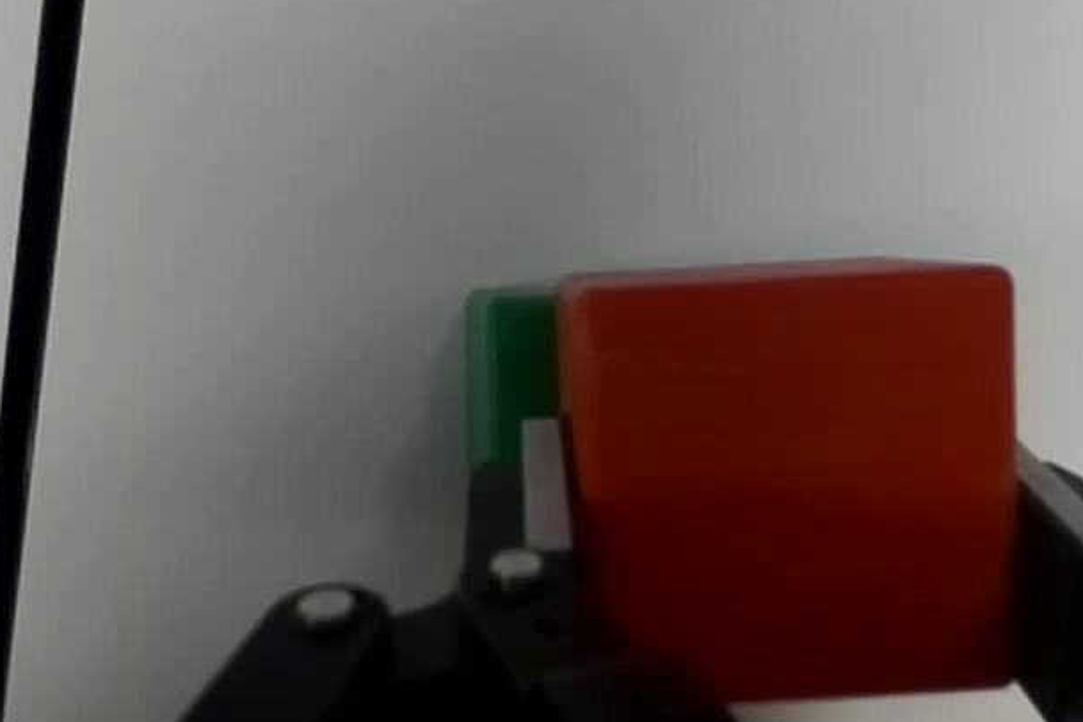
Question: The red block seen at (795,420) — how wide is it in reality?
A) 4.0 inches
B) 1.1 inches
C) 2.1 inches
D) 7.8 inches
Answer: C) 2.1 inches

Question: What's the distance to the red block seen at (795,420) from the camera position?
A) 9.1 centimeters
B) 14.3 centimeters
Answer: B) 14.3 centimeters

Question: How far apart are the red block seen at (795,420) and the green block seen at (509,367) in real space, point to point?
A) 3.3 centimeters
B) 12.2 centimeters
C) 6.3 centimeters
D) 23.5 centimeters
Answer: C) 6.3 centimeters

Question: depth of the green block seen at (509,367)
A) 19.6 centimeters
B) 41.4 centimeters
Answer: A) 19.6 centimeters

